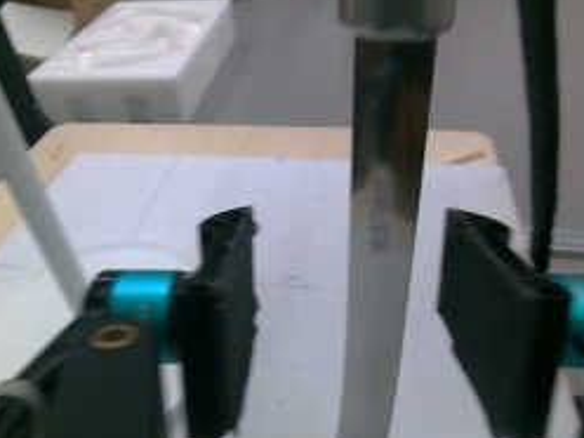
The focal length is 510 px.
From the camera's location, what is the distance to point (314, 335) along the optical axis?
1.315 ft

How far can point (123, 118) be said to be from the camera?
1903 millimetres

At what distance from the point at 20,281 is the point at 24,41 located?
216.6cm

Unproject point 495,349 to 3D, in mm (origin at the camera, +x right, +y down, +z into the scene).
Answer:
(35, 22, 87)

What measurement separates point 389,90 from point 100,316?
0.06 meters

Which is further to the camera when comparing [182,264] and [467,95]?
[467,95]

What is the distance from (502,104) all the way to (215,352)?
211.6cm

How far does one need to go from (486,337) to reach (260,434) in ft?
0.93

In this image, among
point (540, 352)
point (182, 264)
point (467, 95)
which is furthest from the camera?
point (467, 95)

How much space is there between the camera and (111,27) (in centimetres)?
221.8

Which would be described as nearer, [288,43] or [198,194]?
[198,194]

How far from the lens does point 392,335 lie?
12.4cm

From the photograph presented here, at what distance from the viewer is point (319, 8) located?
281.2 cm

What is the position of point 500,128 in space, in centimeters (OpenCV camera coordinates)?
(75.3, -32.7, 183.5)

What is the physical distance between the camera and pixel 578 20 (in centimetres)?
253.0

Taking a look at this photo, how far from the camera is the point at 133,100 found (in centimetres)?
185.0

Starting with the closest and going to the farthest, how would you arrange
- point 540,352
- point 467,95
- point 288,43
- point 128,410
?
point 128,410 → point 540,352 → point 467,95 → point 288,43

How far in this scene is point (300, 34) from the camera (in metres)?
2.55

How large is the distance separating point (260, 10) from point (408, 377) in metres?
2.79

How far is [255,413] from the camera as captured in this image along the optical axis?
13.88 inches

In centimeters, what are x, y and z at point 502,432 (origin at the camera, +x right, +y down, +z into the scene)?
(3.6, 3.6, 8.5)

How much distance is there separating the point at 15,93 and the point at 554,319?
147.9cm

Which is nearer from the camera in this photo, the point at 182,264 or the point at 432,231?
the point at 182,264
